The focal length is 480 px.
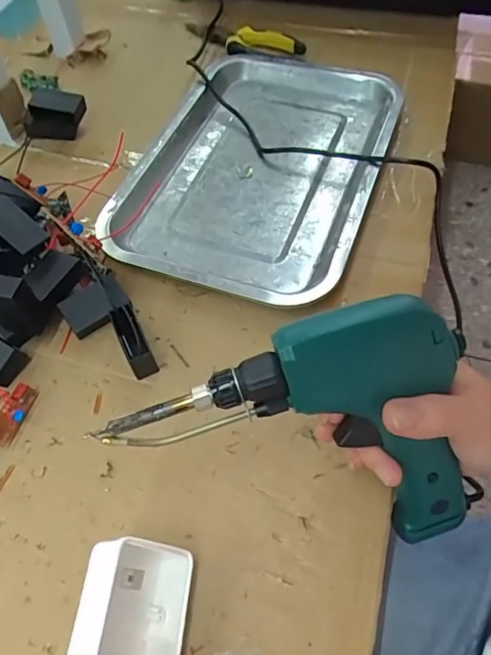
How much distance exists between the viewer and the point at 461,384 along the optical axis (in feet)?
0.848

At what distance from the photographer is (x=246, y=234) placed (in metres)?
0.411

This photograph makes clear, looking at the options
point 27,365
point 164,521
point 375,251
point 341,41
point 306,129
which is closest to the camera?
point 164,521

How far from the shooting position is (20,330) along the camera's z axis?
349mm

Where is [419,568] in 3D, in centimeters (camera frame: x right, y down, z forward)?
(12.4, 17.2, 34.2)

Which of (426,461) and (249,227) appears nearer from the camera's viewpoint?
(426,461)

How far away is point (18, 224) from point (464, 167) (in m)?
1.636

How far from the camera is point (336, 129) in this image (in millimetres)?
481

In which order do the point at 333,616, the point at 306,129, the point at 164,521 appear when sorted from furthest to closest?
1. the point at 306,129
2. the point at 164,521
3. the point at 333,616

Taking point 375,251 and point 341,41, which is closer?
point 375,251

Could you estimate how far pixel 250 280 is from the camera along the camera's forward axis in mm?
386

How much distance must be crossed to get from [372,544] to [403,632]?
0.091m

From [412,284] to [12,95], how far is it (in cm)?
42.6

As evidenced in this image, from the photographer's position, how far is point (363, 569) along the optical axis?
277mm

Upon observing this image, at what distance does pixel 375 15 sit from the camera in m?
0.581

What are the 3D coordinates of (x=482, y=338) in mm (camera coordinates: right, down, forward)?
(632, 28, 1279)

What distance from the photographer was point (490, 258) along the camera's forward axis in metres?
1.416

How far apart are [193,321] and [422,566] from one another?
24.4 cm

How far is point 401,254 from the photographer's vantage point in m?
0.395

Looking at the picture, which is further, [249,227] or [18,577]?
[249,227]

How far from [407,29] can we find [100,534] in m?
0.659

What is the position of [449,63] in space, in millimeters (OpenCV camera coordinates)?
(252, -327, 592)

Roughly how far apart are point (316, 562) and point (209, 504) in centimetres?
7.2
